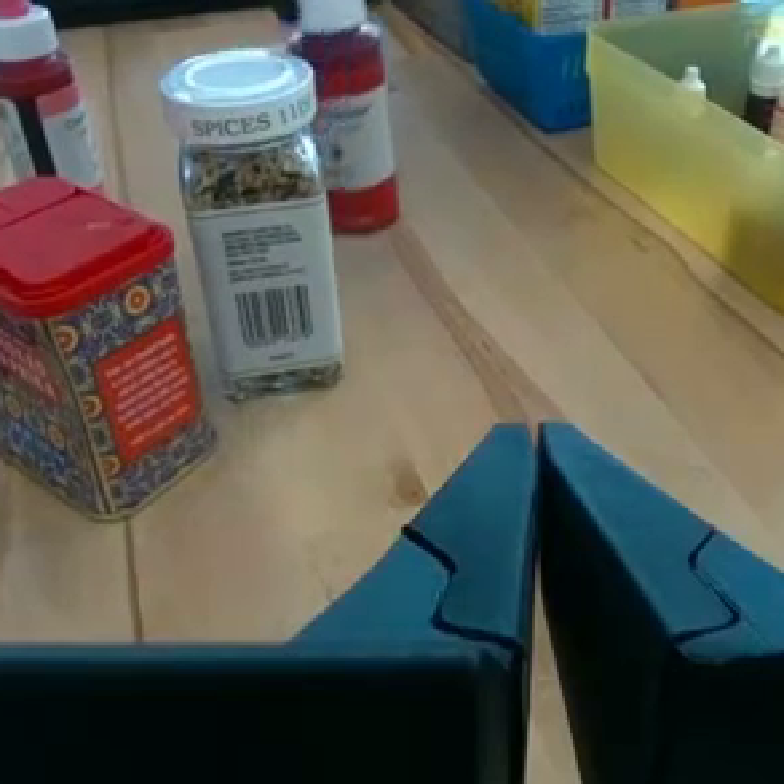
> Ignore everything else; how wide is the spice jar at (239, 94)?
About 4.0cm
> What's the straight distance from the red-lidded paprika tin at (49, 258) over to the spice jar at (239, 94)?
About 6.7cm
> The spice jar at (239, 94), length end to end?
About 11.1cm
